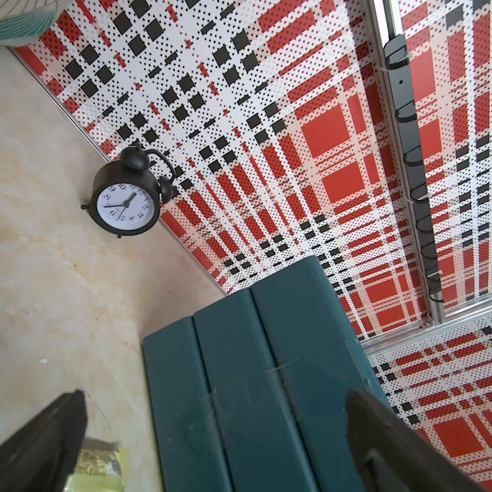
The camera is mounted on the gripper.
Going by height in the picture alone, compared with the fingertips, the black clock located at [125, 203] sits higher.
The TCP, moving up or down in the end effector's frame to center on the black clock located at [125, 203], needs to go 3 cm down.
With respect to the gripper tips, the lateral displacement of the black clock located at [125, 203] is 11 cm to the left.
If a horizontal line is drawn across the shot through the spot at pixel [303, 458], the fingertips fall above it.
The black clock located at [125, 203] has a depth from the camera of 36 cm.
